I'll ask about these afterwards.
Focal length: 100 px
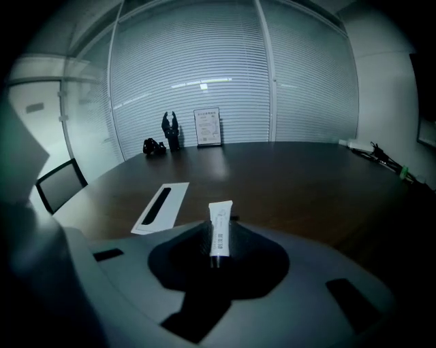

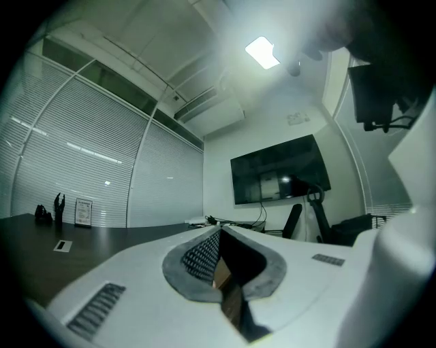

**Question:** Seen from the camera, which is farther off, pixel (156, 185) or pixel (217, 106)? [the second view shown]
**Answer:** Pixel (217, 106), it's more distant.

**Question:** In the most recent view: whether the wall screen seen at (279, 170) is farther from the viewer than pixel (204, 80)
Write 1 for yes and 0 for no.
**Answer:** 0

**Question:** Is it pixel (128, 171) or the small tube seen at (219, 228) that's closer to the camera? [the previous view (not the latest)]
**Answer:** That would be the small tube seen at (219, 228).

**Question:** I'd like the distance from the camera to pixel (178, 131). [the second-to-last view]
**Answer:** About 62.2 cm from the camera.

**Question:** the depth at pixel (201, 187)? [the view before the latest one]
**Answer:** 25.7 cm or so.

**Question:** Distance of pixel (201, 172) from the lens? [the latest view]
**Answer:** Roughly 215.5 cm.

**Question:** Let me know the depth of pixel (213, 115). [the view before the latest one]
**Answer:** 58.3 cm from the camera.

